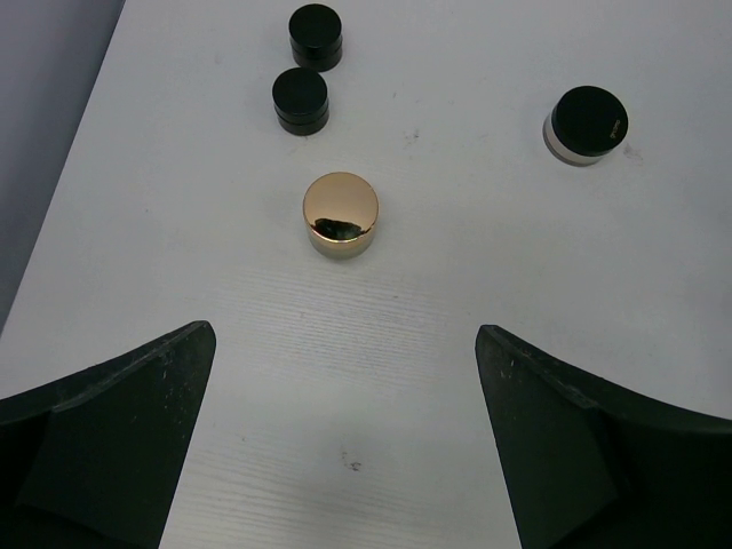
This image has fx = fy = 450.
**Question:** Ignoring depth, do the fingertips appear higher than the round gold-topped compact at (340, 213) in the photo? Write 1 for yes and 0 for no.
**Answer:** 0.

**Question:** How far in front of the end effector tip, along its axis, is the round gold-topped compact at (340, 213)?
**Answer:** Approx. 15.8 centimetres.

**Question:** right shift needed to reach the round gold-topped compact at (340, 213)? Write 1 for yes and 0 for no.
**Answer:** 0

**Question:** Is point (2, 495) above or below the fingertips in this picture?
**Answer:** Below.

